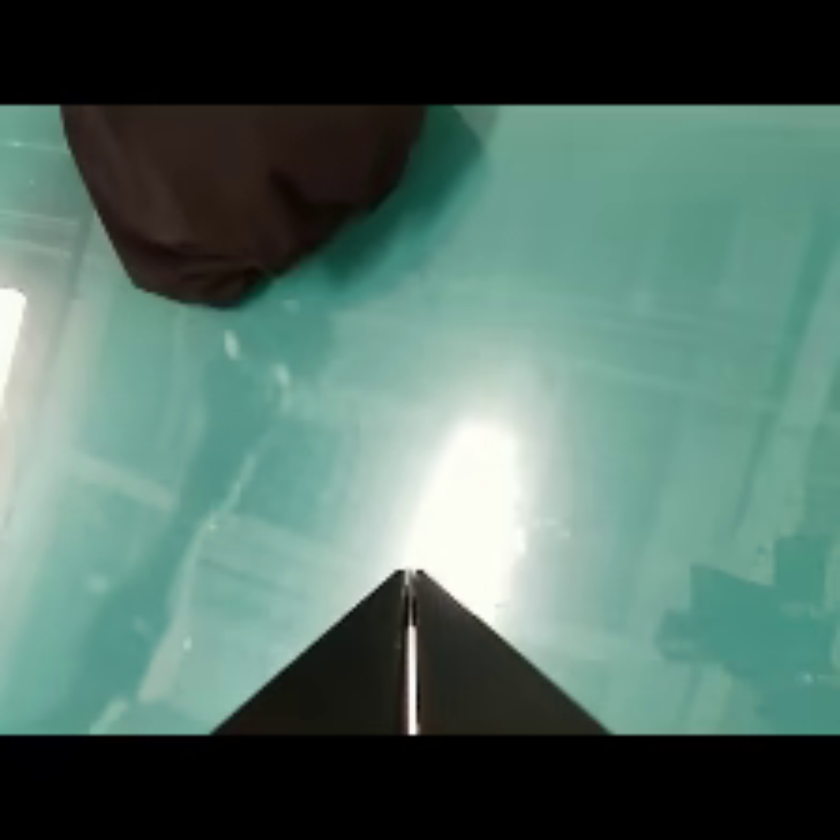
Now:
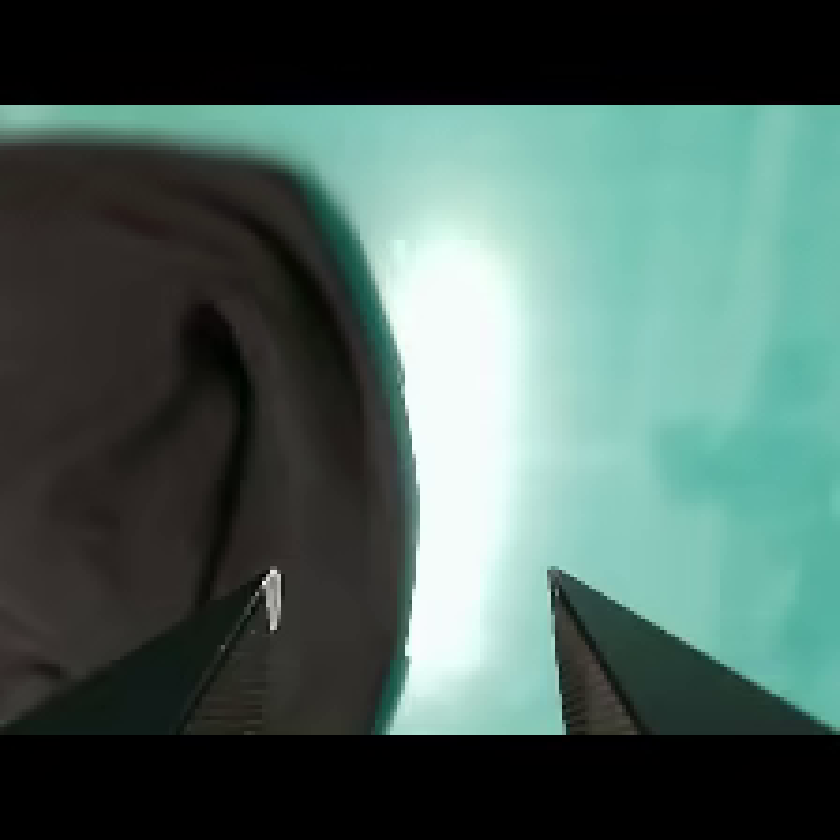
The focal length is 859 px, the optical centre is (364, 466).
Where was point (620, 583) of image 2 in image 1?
out of view
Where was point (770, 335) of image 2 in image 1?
out of view
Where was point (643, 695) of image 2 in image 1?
on the gripper
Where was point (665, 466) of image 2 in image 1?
out of view
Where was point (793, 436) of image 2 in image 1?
out of view
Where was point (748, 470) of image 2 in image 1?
out of view
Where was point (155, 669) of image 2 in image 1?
on the gripper
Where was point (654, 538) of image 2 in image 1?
out of view
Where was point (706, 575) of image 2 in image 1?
out of view
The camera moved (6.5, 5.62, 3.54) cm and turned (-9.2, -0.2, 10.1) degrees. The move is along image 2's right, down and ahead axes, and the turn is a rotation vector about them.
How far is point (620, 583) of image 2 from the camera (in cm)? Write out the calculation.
Same point in image 1: out of view, so can't triangulate
Estimated depth ≈ 35.7 cm
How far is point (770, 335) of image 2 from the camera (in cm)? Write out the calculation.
Same point in image 1: out of view, so can't triangulate
Estimated depth ≈ 32.6 cm
